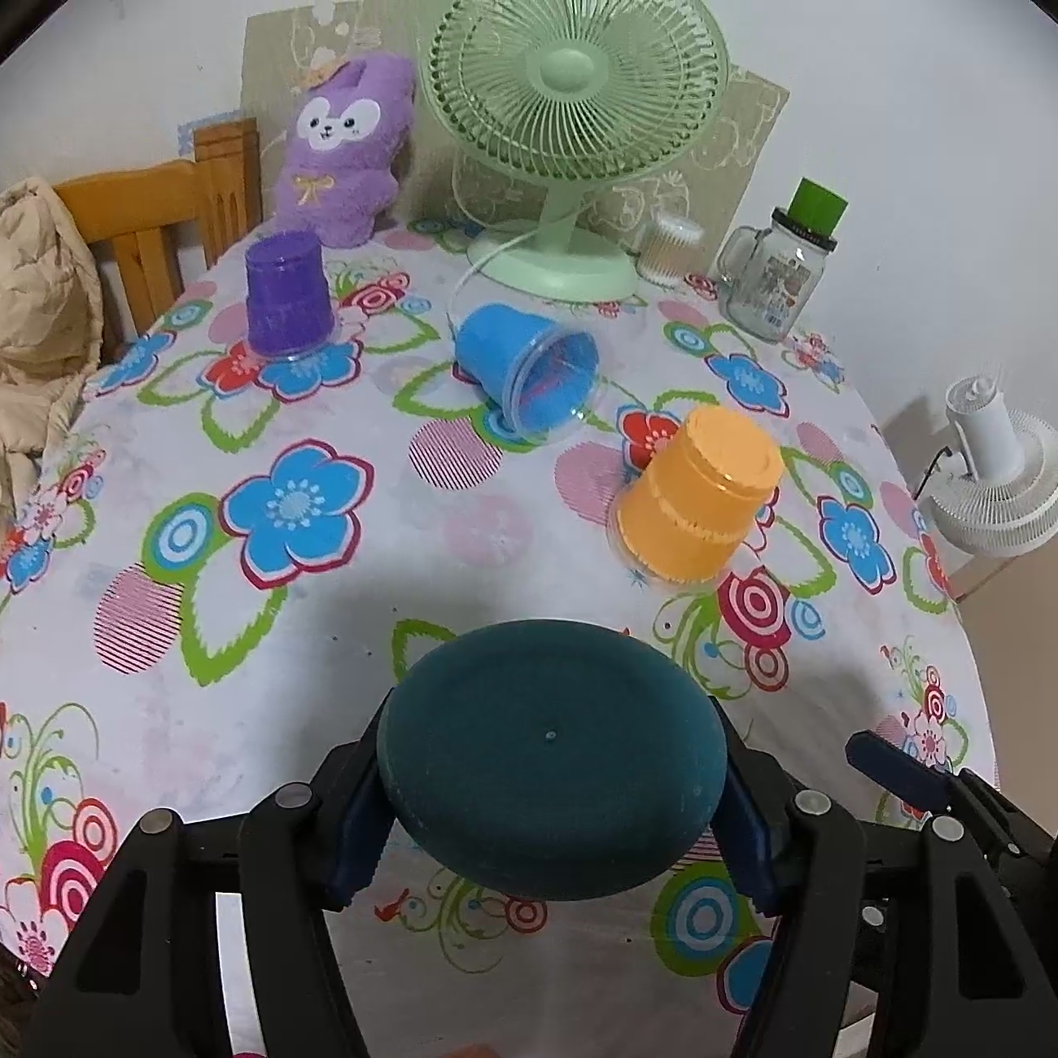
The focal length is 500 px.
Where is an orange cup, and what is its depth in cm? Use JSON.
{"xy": [694, 508], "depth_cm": 22.1}
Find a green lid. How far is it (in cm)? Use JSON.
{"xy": [819, 209], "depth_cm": 33.5}
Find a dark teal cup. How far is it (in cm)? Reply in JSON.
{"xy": [551, 770], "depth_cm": 7.9}
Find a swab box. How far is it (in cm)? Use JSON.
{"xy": [668, 247], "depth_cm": 43.8}
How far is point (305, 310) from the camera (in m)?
0.275
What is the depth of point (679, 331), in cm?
42.2
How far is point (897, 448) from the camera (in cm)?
76.1
